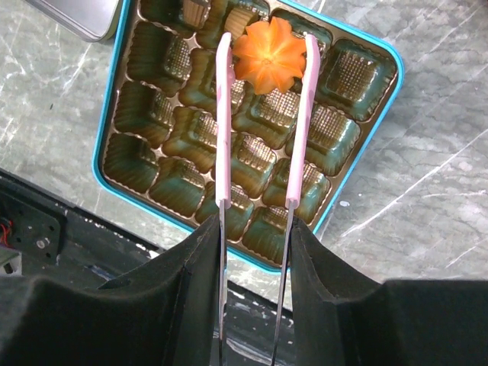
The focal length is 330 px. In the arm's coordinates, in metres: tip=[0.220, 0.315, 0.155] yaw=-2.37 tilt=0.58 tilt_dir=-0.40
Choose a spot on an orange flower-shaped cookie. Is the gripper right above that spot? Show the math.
Orange flower-shaped cookie: pixel (271, 55)
Where the gripper would land: (303, 151)
Offset right in the picture: about -0.007 m
Offset up in the picture: about 0.071 m
Picture right, in the arm's axes = (cos(yaw), sin(yaw)) = (cos(-2.37), sin(-2.37)) = (-0.717, -0.697)
Picture up, in the arm's axes = (-sin(yaw), cos(yaw)) = (0.697, -0.717)
Move = offset right * picture right + offset up * picture up = -0.007 * (-0.717, -0.697) + 0.071 * (0.697, -0.717) = (0.055, -0.046) m
New position = tip + move = (0.220, 0.315) + (0.055, -0.046) = (0.275, 0.269) m
Distance to move = sqrt(0.055^2 + (-0.046)^2) = 0.072 m
Lined up (within 0.02 m)? 0.072 >= 0.02, so no
